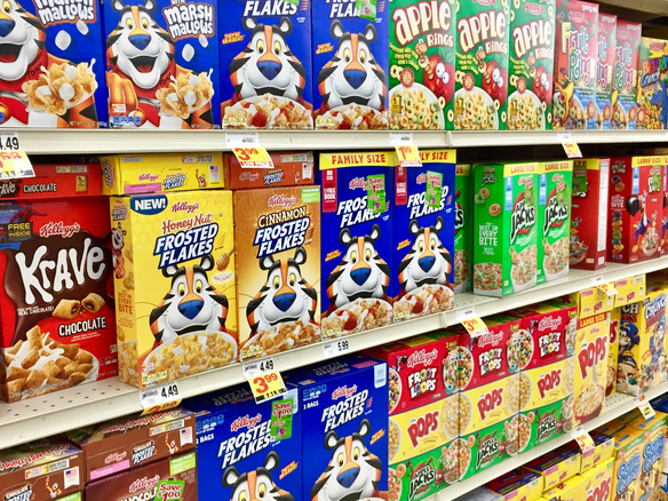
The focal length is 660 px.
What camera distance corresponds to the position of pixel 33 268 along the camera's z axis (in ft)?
4.12

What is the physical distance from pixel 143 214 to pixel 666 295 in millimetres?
2384

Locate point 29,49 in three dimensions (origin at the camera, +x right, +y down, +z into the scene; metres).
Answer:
(-0.54, -0.36, 1.15)

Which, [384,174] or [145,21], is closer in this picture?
[145,21]

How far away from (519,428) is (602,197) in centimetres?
96

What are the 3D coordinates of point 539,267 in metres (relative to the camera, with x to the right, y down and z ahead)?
(0.71, 0.06, 2.31)

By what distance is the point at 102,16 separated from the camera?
1.23 meters

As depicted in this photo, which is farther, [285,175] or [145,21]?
[285,175]

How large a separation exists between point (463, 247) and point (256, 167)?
3.40ft

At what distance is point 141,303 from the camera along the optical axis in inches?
51.8

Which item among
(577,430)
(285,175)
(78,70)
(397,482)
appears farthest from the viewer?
(577,430)

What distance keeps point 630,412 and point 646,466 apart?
237mm

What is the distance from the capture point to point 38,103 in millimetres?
1175

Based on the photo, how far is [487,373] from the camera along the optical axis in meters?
2.11

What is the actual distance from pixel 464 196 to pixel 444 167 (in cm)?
30

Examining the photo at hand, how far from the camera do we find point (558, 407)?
2399mm

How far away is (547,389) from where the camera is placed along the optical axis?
234cm

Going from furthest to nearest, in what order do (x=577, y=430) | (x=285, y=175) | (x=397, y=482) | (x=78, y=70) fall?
(x=577, y=430) → (x=397, y=482) → (x=285, y=175) → (x=78, y=70)

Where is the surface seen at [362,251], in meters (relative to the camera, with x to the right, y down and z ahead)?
(0.07, 0.00, 1.74)

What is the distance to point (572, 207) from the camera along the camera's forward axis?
8.64 feet

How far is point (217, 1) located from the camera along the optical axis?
139 cm

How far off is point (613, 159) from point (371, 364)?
1474 millimetres

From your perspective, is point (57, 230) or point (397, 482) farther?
point (397, 482)
